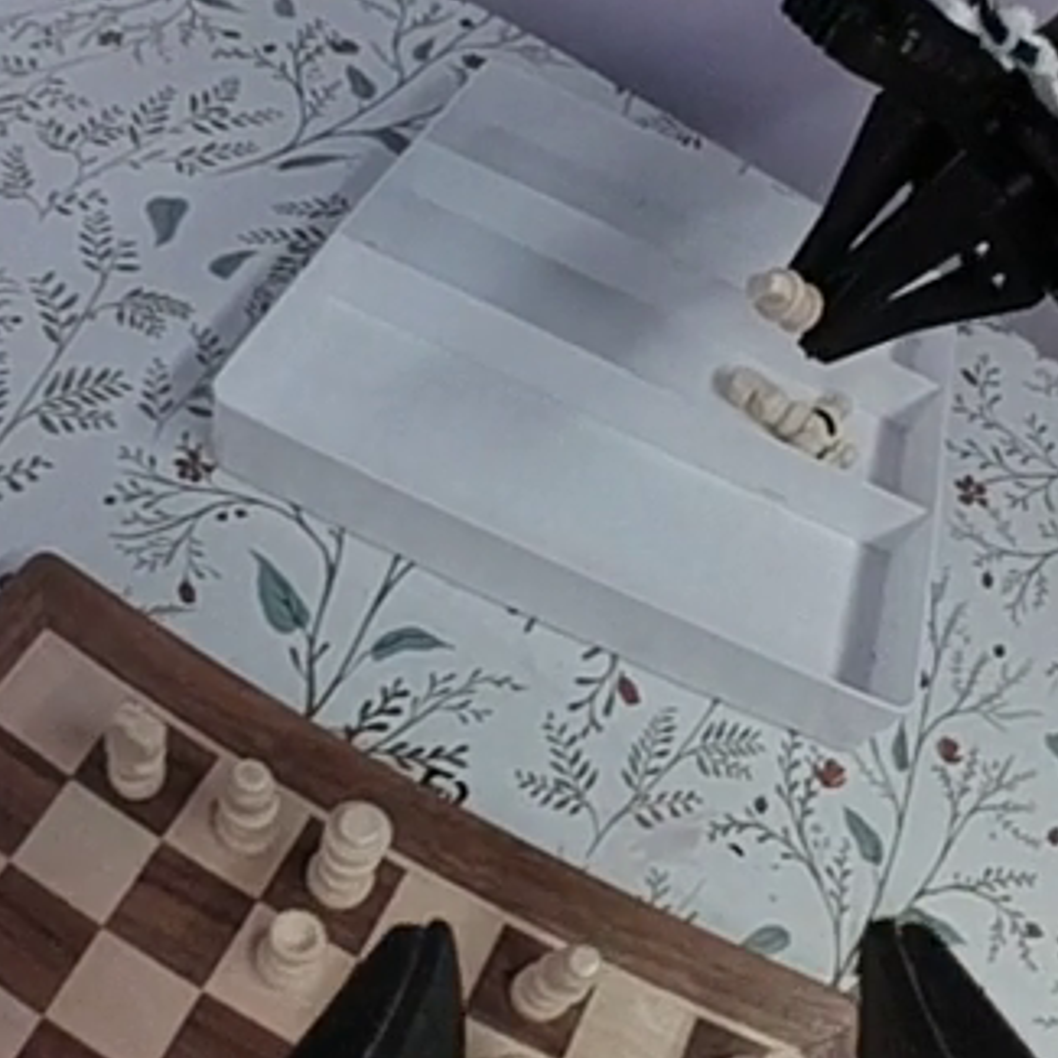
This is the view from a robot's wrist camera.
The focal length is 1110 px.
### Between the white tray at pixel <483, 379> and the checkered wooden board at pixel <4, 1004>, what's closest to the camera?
checkered wooden board

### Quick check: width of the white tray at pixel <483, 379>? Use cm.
26.9

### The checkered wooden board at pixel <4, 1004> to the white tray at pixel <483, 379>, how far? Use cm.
29.1

